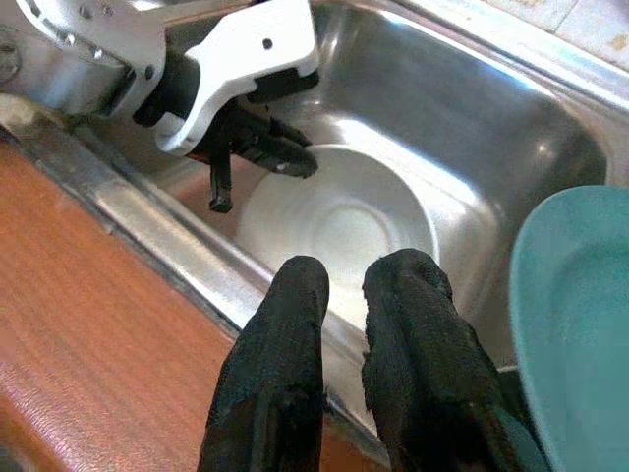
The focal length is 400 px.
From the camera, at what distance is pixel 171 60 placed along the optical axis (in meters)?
0.206

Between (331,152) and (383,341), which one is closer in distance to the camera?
(383,341)

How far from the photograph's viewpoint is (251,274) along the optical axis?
175 mm

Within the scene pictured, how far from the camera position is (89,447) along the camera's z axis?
0.121 metres

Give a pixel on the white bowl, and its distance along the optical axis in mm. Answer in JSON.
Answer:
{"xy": [339, 220], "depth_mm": 328}

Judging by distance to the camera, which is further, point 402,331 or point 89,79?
point 89,79

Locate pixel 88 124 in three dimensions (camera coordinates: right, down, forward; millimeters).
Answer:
(-127, -62, 224)

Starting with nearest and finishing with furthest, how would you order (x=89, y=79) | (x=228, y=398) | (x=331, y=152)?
(x=228, y=398)
(x=89, y=79)
(x=331, y=152)

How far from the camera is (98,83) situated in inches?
7.34

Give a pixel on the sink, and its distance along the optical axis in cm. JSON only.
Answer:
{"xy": [511, 147], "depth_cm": 42.2}

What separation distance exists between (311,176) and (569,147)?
0.255 meters

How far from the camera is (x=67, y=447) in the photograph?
0.119m

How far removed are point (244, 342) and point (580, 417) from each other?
13.4cm

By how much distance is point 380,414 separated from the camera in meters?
0.067

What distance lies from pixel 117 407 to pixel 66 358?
0.026 metres

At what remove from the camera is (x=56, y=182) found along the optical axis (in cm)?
18.0

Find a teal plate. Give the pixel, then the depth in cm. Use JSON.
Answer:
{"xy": [575, 295], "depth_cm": 16.9}

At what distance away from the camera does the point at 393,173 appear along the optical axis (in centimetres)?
28.4

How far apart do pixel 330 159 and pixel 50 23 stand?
0.184m

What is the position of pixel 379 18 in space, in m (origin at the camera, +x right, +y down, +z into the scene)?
(0.077, -0.241, 0.441)
